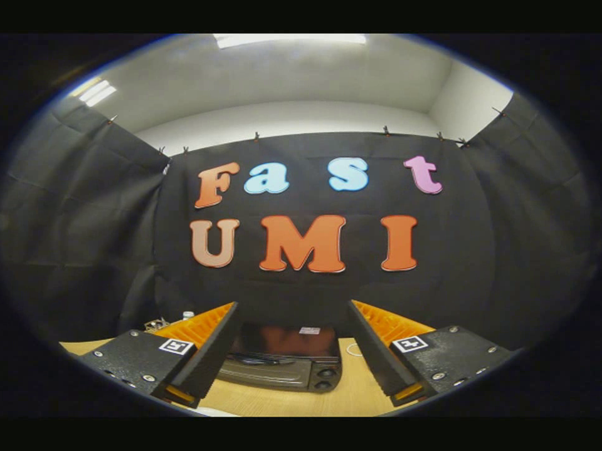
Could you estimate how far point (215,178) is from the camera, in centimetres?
106.2 centimetres

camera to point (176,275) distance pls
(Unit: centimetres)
99.6 centimetres

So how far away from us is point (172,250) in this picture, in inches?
40.5 inches

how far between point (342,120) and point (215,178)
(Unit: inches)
69.5 inches

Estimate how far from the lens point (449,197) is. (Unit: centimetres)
84.8 centimetres

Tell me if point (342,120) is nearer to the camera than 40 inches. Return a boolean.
False

